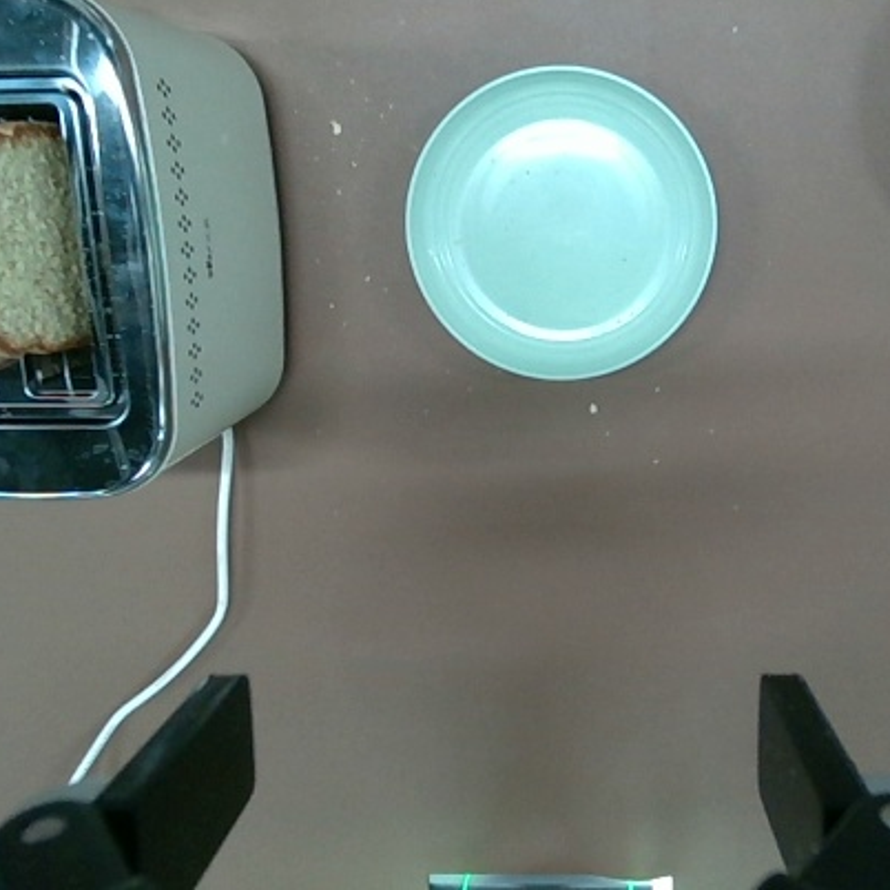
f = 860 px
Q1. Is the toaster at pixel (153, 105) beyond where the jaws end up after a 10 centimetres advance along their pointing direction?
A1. yep

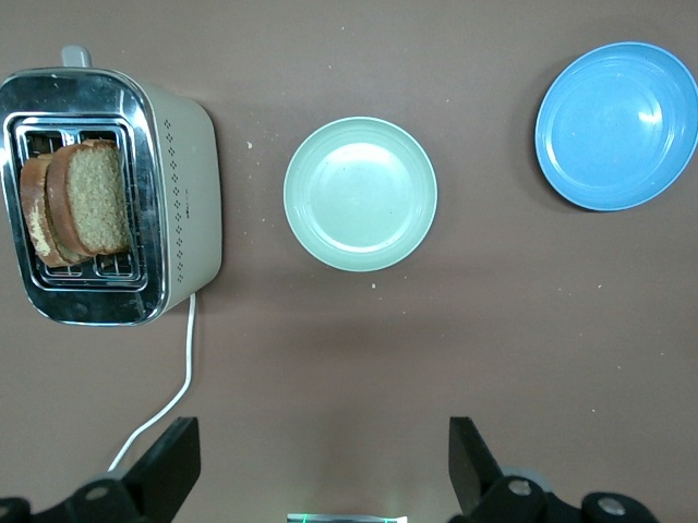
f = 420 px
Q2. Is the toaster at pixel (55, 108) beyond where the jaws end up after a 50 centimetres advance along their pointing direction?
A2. nope

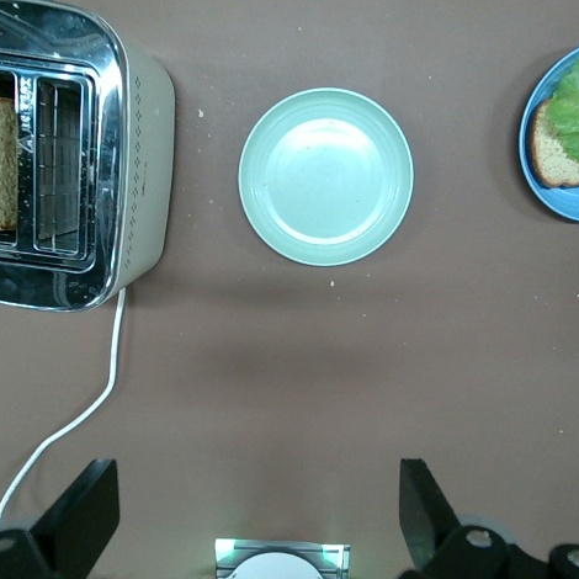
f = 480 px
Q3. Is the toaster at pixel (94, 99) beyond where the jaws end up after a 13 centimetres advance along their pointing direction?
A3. yep

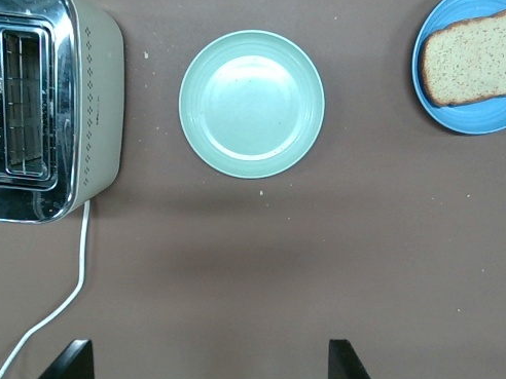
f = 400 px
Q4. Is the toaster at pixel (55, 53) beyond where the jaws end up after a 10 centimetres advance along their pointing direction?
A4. yep

